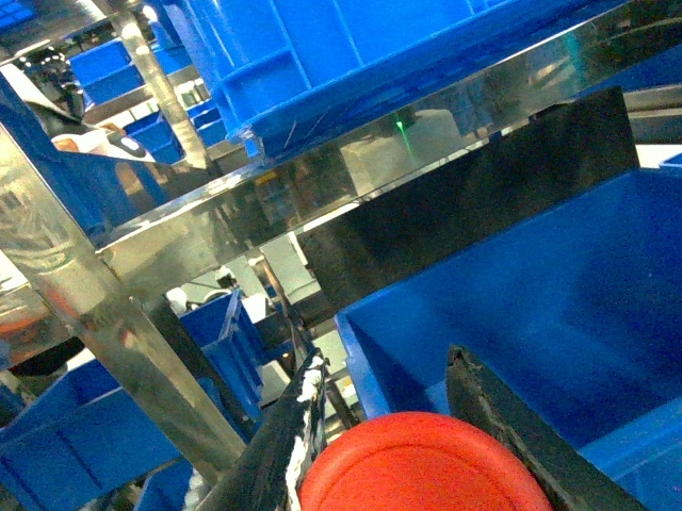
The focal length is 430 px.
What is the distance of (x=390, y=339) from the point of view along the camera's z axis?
22.80 inches

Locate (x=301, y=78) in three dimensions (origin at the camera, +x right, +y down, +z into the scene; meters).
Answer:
(-0.023, -0.088, 0.204)

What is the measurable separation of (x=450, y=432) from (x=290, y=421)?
0.03 meters

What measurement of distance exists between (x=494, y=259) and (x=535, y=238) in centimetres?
6.3

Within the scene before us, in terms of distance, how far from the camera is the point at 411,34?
8.77 inches

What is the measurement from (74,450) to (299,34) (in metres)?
0.81

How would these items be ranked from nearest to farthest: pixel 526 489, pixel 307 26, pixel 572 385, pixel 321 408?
pixel 526 489, pixel 321 408, pixel 307 26, pixel 572 385

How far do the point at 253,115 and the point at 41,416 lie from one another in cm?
96.1

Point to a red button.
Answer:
[421, 471]

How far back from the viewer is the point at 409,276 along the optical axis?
0.57 m

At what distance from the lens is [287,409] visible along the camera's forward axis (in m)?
0.07

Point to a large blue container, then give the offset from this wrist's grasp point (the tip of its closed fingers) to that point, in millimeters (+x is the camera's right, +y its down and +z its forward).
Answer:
(553, 310), offset (286, 46, 516)

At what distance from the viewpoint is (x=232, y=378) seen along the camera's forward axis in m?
0.76

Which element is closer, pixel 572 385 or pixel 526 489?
pixel 526 489

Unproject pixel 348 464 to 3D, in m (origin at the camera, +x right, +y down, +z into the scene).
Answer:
(0.000, 0.032, 0.068)

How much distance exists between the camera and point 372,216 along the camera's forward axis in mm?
556

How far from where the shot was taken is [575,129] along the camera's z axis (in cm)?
57.4

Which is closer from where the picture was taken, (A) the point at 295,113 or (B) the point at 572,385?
(A) the point at 295,113

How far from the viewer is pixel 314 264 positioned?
559mm
